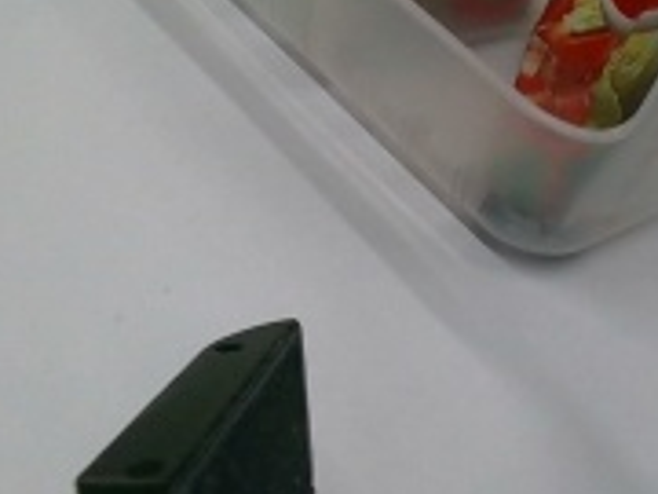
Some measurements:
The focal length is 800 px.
> Please determine how far apart the point at (612, 20) and point (122, 349) are. Report lengths in m.
Approximately 0.139 meters
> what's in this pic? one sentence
A black gripper finger pokes in from the bottom over a white surface, and a translucent plastic bin with red and green items inside sits at the top right.
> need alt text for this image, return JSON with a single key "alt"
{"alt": "Wrist camera view of a dark gripper finger over a white surface, with the corner of a translucent plastic container at upper right"}
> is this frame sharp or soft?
It's fairly soft, with blurry edges and little fine detail.
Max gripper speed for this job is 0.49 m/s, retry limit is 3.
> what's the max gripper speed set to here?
0.49 m/s
